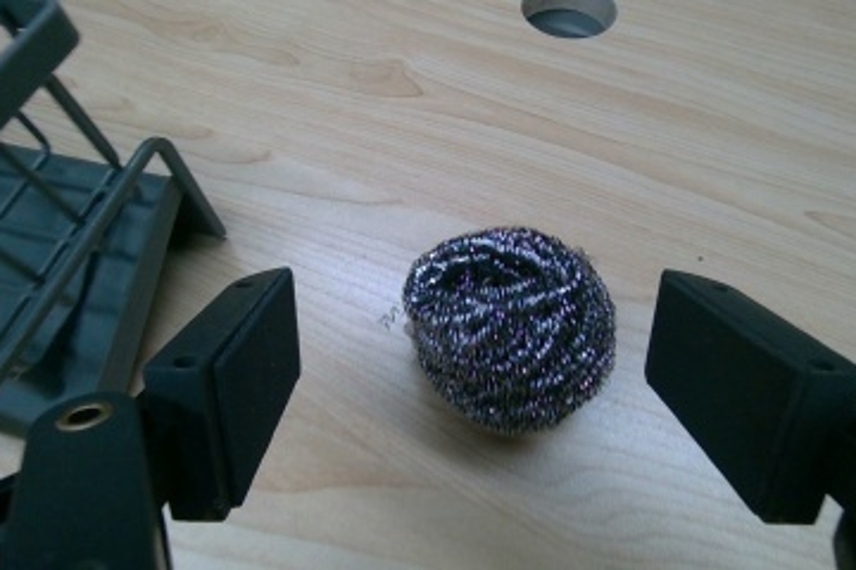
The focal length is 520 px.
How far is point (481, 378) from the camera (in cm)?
13.9
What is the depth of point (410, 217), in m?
0.21
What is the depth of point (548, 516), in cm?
15.9
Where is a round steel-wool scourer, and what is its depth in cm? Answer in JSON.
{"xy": [512, 324], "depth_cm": 13.5}
